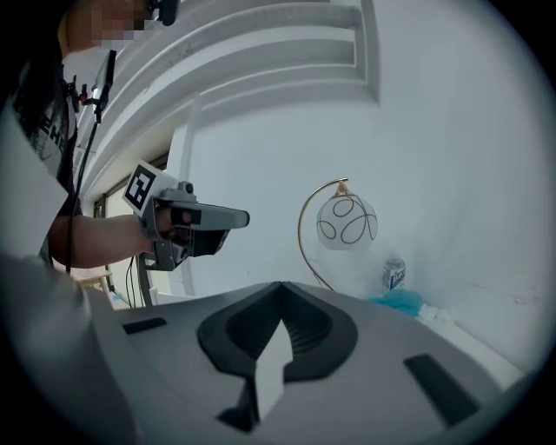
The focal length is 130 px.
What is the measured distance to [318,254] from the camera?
16.72 inches

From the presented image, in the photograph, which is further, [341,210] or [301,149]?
[301,149]

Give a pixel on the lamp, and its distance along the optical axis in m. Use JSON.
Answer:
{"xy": [345, 220], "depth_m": 0.222}

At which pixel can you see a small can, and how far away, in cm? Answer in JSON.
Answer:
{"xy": [395, 275], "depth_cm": 32.2}

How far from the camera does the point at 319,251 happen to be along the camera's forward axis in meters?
0.425

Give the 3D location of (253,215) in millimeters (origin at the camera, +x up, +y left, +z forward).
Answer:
(18, 98, 465)

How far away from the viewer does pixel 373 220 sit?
21.9cm

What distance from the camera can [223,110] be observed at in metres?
0.512

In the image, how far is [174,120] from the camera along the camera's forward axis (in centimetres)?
52.8

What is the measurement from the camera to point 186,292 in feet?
1.524

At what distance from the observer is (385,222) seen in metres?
0.389

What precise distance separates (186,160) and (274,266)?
0.625 meters

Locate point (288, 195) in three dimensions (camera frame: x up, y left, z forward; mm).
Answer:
(87, -29, 447)

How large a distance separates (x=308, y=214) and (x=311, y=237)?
0.079 metres

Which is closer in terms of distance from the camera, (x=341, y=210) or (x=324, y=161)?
(x=341, y=210)

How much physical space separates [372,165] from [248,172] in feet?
1.514

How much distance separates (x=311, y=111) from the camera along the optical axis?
44.7 cm

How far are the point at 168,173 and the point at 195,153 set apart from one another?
6.54 inches

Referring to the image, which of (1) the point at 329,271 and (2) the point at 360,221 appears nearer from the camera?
(2) the point at 360,221
